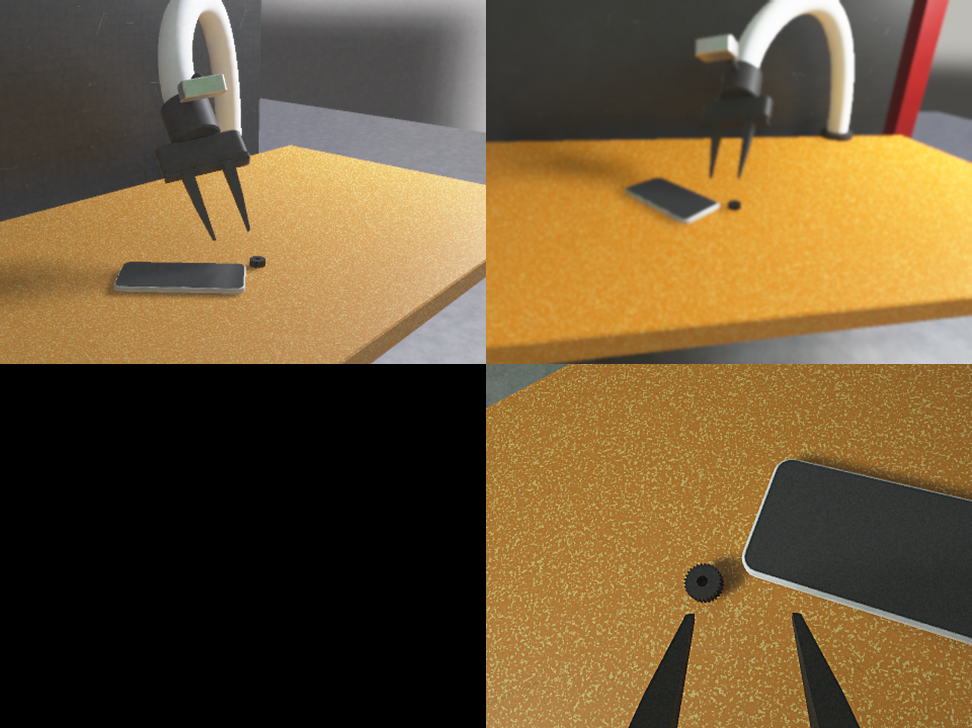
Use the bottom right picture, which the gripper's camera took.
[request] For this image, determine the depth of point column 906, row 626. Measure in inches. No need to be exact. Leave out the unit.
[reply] 8
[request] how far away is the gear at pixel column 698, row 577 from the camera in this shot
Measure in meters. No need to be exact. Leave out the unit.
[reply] 0.22
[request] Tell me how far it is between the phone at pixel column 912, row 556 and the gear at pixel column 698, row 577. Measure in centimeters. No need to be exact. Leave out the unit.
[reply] 12
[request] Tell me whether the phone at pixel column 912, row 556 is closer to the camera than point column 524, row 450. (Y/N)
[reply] Y
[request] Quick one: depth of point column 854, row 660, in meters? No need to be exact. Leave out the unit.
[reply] 0.20
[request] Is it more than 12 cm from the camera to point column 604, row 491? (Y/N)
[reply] Y
